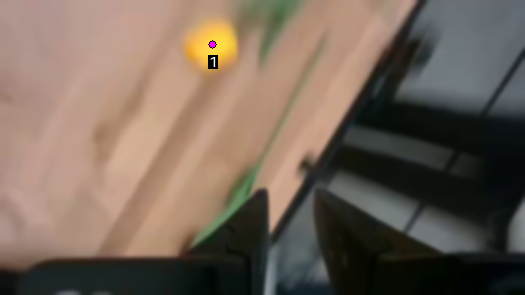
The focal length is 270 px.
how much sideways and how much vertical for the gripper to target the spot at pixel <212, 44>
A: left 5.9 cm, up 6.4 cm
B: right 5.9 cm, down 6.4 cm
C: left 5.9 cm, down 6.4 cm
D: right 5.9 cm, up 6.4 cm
A

